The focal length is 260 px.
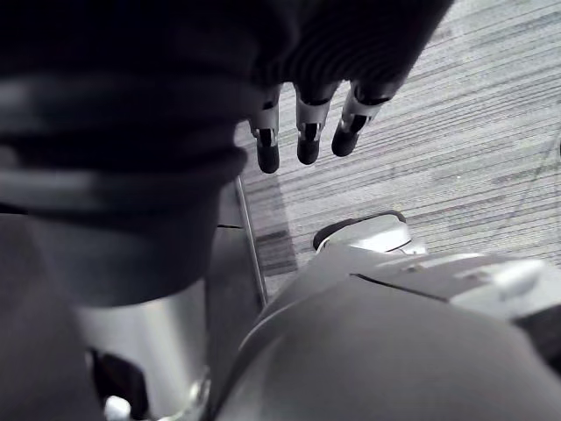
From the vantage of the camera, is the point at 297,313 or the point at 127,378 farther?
the point at 297,313

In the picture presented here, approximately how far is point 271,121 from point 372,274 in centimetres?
9.1

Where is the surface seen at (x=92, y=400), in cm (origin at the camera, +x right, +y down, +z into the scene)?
(-9.1, 9.1, 13.1)

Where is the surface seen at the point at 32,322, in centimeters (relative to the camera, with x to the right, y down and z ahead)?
(-10.9, 4.7, 11.9)

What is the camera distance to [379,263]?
93 millimetres

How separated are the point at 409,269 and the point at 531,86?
0.631m

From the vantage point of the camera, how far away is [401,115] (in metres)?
0.537

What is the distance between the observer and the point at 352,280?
8.6 centimetres

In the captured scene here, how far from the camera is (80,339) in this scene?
5.34 inches

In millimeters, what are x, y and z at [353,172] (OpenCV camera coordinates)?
(172, -100, 563)

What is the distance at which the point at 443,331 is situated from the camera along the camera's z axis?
0.242 ft

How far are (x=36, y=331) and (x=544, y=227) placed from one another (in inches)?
26.55

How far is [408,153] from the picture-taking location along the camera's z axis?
0.528 m

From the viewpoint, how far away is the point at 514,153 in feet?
1.551

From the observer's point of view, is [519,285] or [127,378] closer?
[127,378]

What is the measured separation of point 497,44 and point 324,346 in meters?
0.686

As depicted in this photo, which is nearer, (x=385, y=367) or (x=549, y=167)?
(x=385, y=367)

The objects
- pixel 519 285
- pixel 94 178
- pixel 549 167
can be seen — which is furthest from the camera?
pixel 549 167

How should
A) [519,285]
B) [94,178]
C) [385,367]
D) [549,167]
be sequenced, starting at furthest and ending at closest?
[549,167] > [519,285] > [385,367] > [94,178]

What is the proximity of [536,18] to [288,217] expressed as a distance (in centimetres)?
60.2

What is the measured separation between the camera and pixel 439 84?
0.518m

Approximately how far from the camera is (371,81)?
0.078 meters

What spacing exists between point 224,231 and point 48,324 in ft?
0.755
